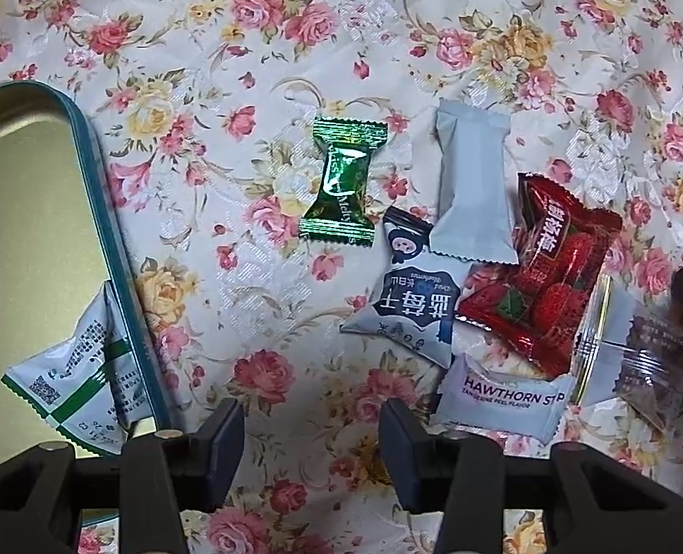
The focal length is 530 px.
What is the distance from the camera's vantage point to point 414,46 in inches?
10.13

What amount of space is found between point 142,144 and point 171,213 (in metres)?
0.039

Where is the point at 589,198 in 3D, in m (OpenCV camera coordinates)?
(0.130, -0.041, 0.252)

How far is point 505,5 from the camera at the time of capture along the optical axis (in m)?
0.261

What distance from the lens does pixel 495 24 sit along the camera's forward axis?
0.851 feet

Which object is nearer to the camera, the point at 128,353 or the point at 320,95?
the point at 128,353

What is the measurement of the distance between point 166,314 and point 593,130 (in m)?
0.238

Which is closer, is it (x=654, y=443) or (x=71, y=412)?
(x=71, y=412)

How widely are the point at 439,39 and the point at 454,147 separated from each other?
71 millimetres

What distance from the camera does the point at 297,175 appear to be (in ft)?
0.803

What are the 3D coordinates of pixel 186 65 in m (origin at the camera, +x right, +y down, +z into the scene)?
(-0.078, -0.109, 0.246)

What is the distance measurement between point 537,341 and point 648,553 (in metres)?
0.176

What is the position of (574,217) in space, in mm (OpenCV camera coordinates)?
(103, -27, 216)

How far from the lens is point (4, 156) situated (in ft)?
0.758

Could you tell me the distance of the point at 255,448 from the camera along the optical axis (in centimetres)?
22.7

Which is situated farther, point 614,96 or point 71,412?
point 614,96

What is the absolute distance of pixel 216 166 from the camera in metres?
0.242

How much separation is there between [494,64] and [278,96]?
4.58 inches

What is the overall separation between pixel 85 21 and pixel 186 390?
0.683ft

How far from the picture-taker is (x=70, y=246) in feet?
0.754

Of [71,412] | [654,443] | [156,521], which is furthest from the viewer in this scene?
[654,443]

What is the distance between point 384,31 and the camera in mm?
258

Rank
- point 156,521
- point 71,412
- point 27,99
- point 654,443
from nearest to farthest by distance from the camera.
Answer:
point 156,521 → point 71,412 → point 27,99 → point 654,443
